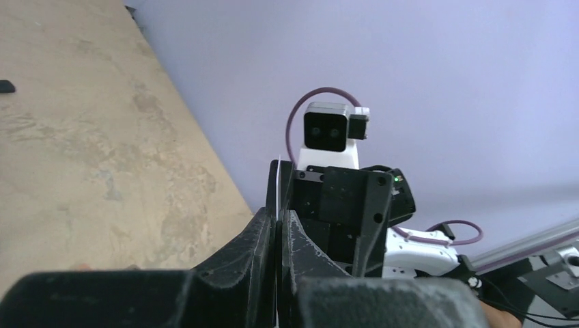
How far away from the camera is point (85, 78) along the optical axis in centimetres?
51.5

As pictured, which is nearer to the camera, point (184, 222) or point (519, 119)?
point (184, 222)

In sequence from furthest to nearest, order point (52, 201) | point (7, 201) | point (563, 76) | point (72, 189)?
point (563, 76), point (72, 189), point (52, 201), point (7, 201)

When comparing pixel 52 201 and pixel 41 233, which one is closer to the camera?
pixel 41 233

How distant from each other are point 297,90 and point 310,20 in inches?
6.65

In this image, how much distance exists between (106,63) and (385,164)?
66.0 cm

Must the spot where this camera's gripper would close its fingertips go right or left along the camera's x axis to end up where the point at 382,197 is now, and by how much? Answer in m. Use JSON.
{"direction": "right", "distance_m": 0.079}

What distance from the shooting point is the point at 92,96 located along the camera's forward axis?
1.667 feet

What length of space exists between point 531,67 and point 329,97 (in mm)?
447

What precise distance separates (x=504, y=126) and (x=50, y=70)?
0.90 meters

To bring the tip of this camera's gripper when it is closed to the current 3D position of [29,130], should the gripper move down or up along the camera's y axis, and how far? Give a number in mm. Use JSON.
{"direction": "up", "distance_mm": 73}

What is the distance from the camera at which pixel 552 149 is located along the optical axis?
2.169 ft

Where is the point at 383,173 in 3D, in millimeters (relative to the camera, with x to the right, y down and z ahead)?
(75, 6, 248)

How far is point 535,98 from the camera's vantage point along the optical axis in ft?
2.13

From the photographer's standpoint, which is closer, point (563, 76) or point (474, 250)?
point (563, 76)

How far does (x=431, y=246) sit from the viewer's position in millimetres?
462

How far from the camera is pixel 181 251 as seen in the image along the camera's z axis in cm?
51.7

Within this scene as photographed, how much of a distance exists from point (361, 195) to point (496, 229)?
0.66 metres

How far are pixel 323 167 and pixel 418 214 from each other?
561 mm

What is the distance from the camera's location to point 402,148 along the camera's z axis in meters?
0.73

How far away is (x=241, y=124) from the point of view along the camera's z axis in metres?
0.80

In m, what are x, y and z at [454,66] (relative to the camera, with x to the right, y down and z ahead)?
(0.368, -0.229, 0.668)

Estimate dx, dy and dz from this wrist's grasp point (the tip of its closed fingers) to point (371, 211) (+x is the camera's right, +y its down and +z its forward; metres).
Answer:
(0.069, 0.011, 0.083)

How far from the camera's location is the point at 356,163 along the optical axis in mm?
290

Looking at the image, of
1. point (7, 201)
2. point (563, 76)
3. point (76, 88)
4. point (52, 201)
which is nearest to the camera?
point (7, 201)

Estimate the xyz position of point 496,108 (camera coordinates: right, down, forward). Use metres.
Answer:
(0.466, -0.134, 0.667)

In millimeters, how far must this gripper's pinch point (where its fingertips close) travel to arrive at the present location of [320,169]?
145
